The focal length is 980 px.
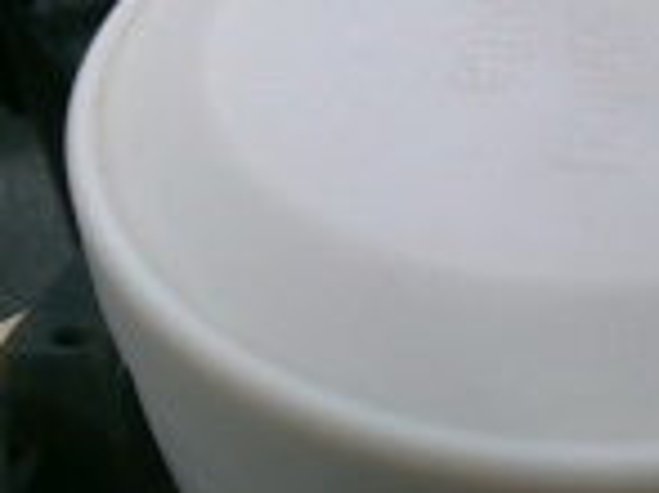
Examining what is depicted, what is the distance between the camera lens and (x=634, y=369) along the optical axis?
0.165ft

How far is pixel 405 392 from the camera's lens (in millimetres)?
51

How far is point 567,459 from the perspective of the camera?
4.8cm

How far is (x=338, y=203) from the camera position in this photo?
0.194ft

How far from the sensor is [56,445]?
0.078 meters

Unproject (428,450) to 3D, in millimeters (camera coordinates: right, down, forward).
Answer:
(5, 10, 50)

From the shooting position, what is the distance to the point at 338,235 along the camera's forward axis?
0.189 feet

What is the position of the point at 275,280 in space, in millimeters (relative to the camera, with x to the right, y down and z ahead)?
(-3, 2, 57)

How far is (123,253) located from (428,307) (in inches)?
0.72

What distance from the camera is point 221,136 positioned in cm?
6.3

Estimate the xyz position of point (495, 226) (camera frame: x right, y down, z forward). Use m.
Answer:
(0.010, -0.001, 0.056)

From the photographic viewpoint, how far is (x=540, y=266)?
2.15 inches

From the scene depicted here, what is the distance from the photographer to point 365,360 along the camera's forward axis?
5.3 cm
